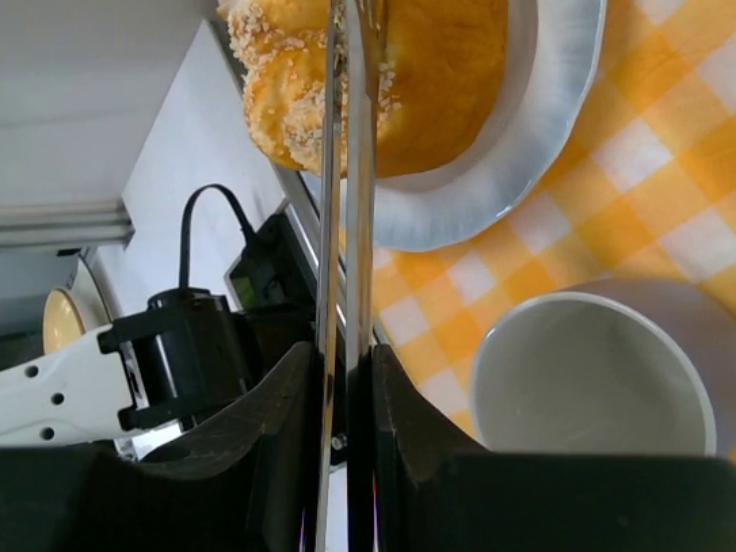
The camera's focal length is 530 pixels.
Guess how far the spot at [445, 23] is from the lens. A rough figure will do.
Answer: approx. 218 millimeters
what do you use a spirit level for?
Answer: checking if a surface is level
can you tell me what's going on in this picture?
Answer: a gripper with long metal fingers reaches over a checkered tablecloth with bread on a white plate and an empty cup, and part of a black and white robot arm shows on the left.
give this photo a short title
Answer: robot gripper at the breakfast table
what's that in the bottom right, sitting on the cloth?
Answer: an empty cup
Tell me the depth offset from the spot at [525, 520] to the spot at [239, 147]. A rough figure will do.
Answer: approx. 425 millimeters
